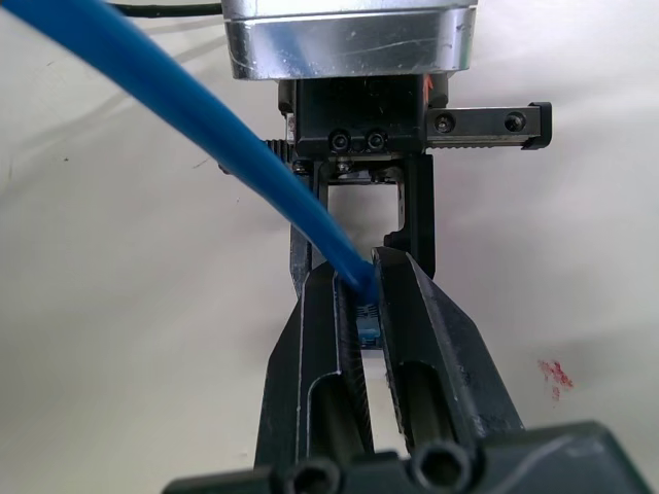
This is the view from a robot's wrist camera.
Pixel [149, 227] appears at a camera distance of 183 mm.
Pixel [279, 195] appears at a camera distance of 66 mm.
Pixel [438, 142] appears at a camera distance of 124 mm.
Pixel [541, 350] appears at a camera distance of 151 mm.
Pixel [194, 294] appears at a camera distance of 170 mm.
Pixel [526, 351] appears at a camera distance of 150 mm.
